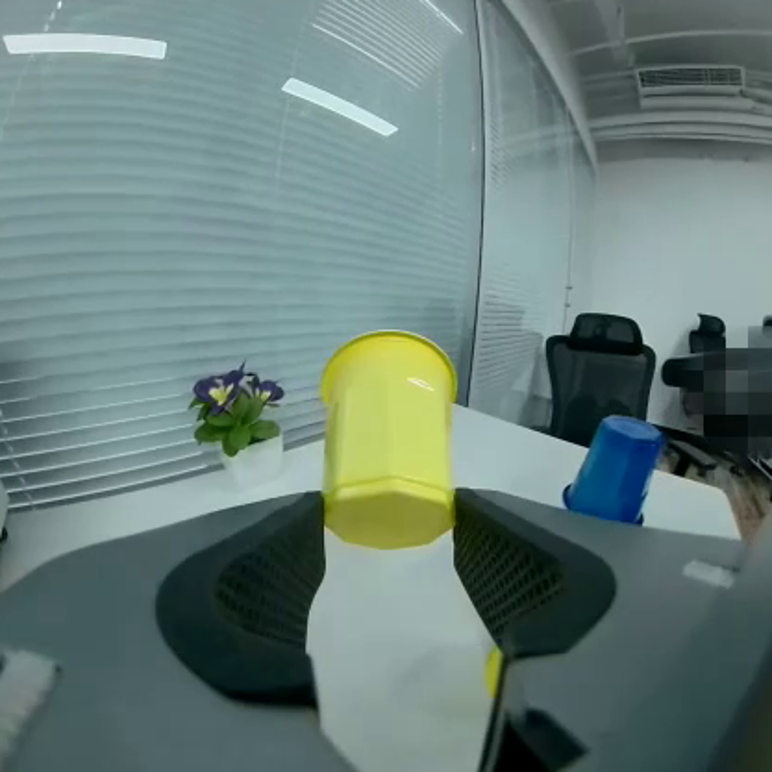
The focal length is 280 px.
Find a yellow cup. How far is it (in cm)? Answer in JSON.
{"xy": [389, 386], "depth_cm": 11.0}
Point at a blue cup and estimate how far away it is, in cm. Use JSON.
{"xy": [608, 487], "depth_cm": 16.7}
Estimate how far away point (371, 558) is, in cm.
22.9
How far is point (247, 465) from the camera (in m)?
0.286
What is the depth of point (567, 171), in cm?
125.8
